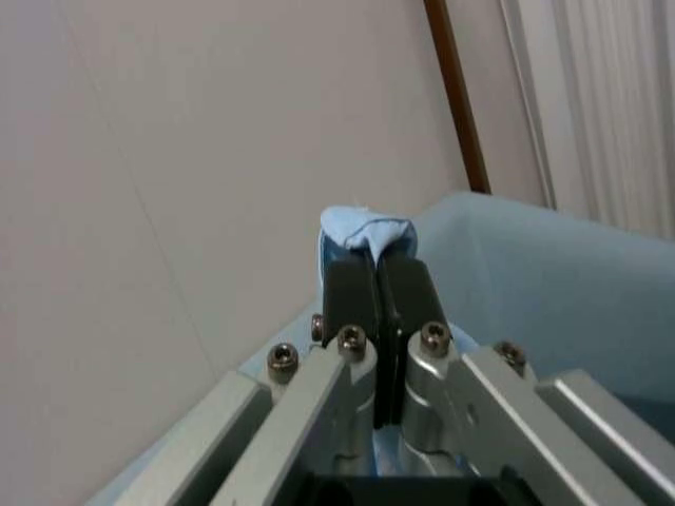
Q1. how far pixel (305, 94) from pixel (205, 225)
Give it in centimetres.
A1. 27.3

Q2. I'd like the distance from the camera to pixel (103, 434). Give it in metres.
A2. 0.506

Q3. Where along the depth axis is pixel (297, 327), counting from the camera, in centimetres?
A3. 63.1

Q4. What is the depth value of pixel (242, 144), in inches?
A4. 24.0

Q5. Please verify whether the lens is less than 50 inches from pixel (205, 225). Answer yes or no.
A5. Yes.

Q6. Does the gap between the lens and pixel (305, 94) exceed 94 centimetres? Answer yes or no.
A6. No.

